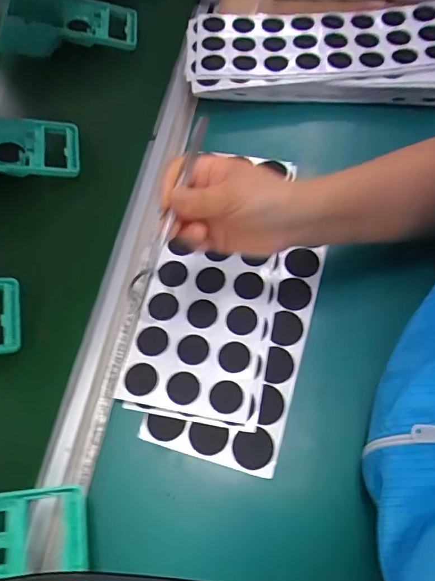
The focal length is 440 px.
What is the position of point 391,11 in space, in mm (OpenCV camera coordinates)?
(212, -338, 567)

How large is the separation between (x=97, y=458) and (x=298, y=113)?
44.5 cm

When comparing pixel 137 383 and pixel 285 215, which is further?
pixel 137 383

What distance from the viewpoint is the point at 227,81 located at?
0.538 metres

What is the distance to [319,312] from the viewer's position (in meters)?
0.441

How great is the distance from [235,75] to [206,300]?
0.942ft

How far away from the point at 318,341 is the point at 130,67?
48.5cm

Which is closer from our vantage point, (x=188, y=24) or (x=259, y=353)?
(x=259, y=353)

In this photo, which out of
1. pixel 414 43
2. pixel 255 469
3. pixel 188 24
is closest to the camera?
pixel 255 469

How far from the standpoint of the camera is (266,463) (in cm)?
34.8

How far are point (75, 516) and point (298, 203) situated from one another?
0.285 m

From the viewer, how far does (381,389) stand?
1.106 ft

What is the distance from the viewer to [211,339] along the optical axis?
0.399 meters

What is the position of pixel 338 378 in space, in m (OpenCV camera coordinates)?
(0.125, 0.091, 0.452)

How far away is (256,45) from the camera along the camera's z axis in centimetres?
55.3

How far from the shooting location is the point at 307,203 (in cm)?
34.5

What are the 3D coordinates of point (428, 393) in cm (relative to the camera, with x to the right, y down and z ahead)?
(13.3, 6.5, 27.8)

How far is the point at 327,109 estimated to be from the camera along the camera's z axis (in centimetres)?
55.0

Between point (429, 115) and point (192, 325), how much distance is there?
382 millimetres

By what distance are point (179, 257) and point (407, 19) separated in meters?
0.408

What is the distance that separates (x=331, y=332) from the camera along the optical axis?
0.446 metres

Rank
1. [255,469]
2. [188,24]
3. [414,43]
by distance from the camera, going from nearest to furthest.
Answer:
[255,469] → [414,43] → [188,24]

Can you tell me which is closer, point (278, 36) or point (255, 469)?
point (255, 469)
